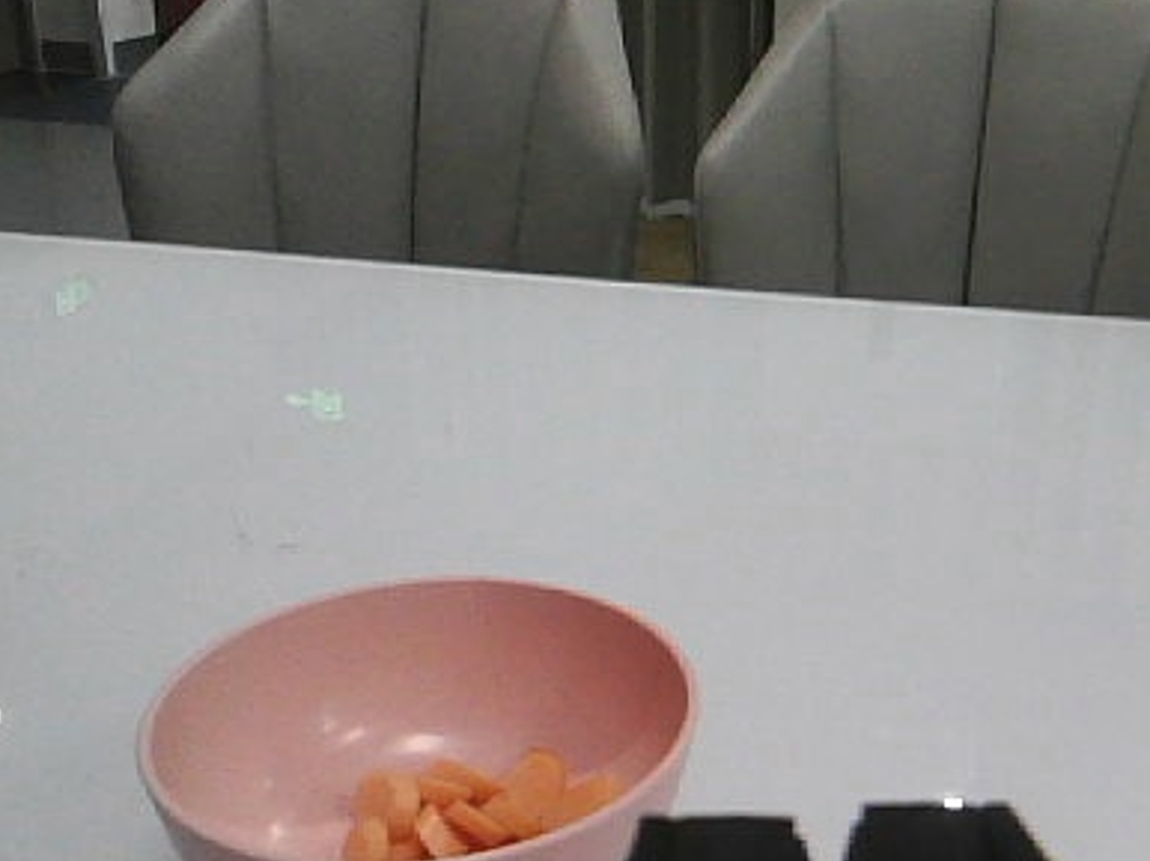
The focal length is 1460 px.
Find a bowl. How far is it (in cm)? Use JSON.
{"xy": [475, 671], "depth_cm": 42.5}
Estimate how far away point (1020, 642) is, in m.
0.53
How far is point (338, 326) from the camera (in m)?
0.82
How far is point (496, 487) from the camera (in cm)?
62.9
